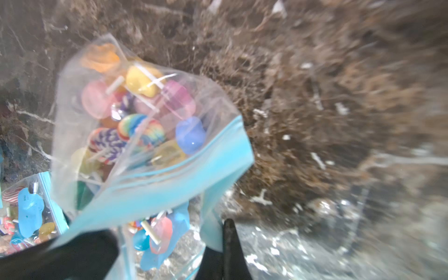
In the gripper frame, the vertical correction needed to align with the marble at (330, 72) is 8.1 centimetres up.
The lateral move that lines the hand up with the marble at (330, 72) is 5.3 centimetres to the right.
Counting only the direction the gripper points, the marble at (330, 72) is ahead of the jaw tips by 2.2 centimetres.
